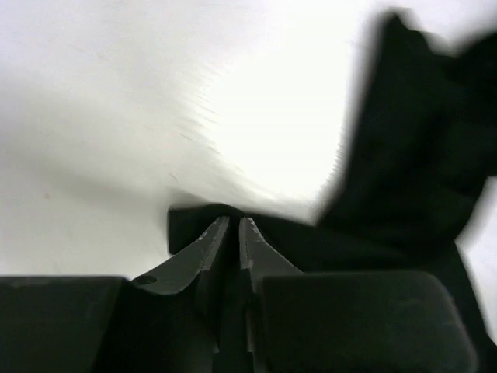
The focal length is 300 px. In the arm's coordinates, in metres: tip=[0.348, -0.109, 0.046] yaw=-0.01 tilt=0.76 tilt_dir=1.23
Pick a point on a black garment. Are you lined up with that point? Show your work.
Black garment: pixel (423, 155)
Spot straight below the gripper: (216, 207)
Offset right in the image ≈ 0.147 m
Offset up in the image ≈ 0.030 m
Image right, in the arm's axes = (cos(yaw), sin(yaw)) = (cos(-0.01), sin(-0.01)) = (1.000, -0.010)
Image up, in the arm's axes = (-sin(yaw), cos(yaw)) = (0.010, 1.000)
Move = offset right × image right + offset up × image up = 0.147 × (1.000, -0.010) + 0.030 × (0.010, 1.000) = (0.147, 0.029) m
New position = tip + move = (0.348, -0.109) + (0.147, 0.029) = (0.495, -0.080) m
Distance to move = √(0.147² + 0.029²) = 0.150 m
Lined up (within 0.02 m)? 0.150 ≥ 0.02, so no
